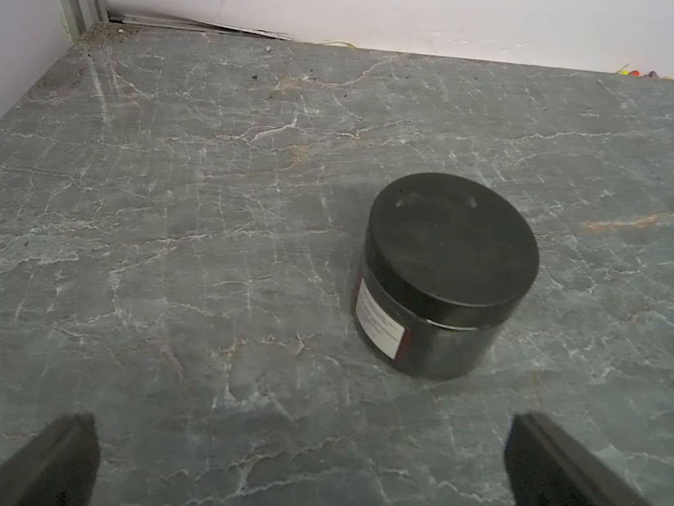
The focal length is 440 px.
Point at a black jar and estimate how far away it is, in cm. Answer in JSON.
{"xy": [448, 270], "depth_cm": 16.9}
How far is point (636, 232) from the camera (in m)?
0.268
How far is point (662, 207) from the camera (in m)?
0.285
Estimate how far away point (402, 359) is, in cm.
19.4
